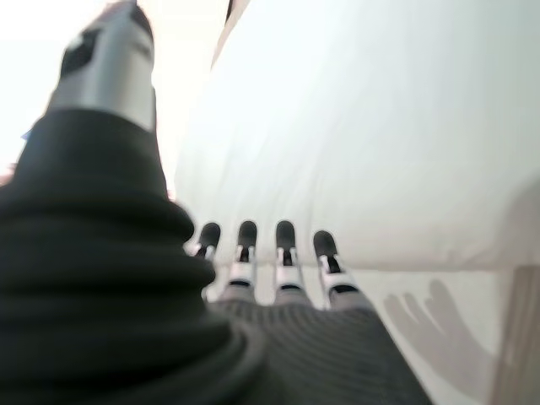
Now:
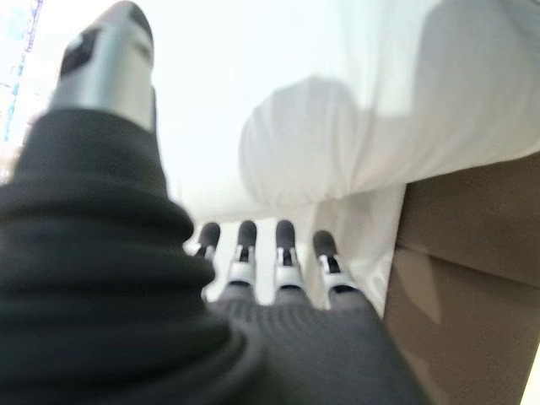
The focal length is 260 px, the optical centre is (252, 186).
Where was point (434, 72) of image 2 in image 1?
out of view
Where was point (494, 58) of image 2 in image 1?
out of view
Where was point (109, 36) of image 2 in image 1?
on the gripper
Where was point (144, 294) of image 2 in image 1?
on the gripper
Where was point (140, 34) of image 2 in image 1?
on the gripper
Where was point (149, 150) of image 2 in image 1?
on the gripper
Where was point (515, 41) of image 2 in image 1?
out of view
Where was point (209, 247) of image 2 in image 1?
on the gripper
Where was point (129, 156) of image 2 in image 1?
on the gripper
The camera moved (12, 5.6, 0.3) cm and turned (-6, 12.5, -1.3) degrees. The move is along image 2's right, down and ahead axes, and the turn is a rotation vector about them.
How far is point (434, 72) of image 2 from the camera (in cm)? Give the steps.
Same point in image 1: out of view, so can't triangulate
Estimated depth ≈ 21.0 cm
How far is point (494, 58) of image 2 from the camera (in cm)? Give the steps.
Same point in image 1: out of view, so can't triangulate
Estimated depth ≈ 20.0 cm
